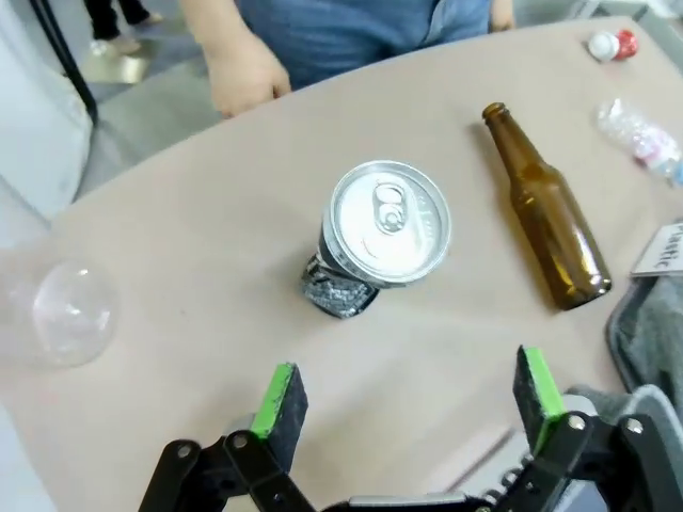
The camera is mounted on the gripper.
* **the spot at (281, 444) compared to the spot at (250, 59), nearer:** the spot at (281, 444)
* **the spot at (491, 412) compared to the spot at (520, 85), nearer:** the spot at (491, 412)
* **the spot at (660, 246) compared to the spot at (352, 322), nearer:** the spot at (352, 322)
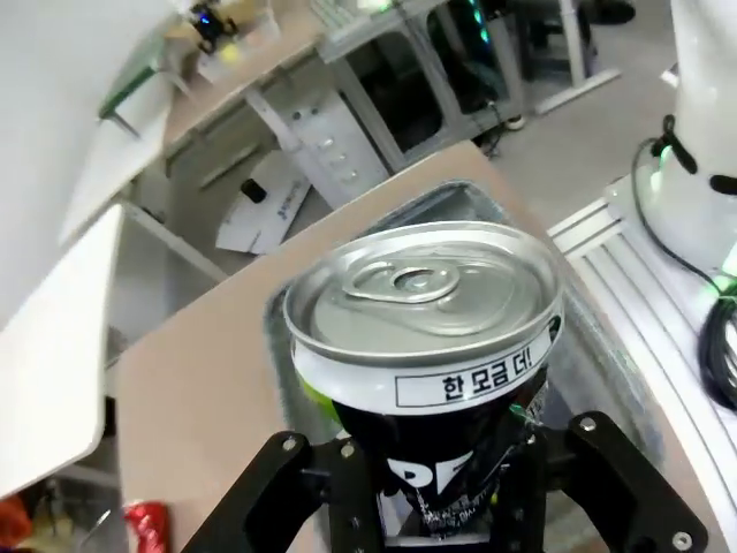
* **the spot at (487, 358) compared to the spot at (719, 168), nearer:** the spot at (487, 358)
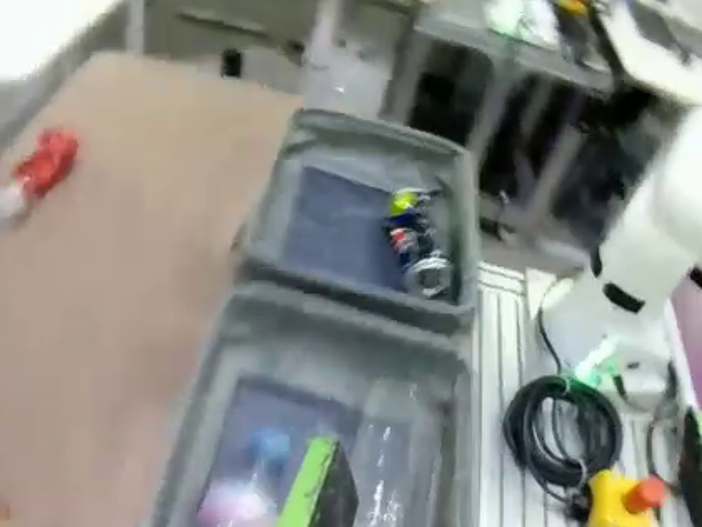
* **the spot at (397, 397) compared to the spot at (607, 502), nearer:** the spot at (397, 397)
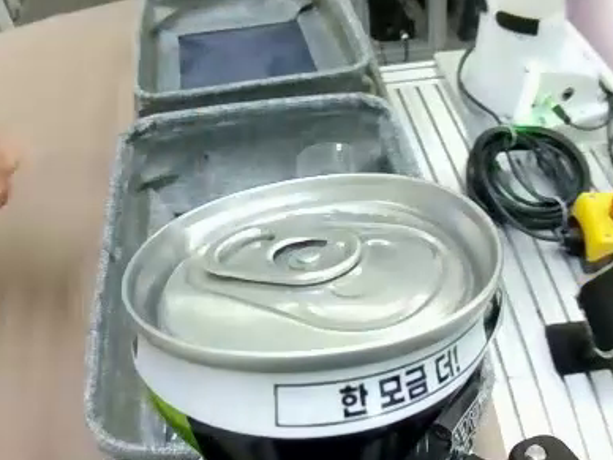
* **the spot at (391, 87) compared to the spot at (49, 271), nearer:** the spot at (49, 271)
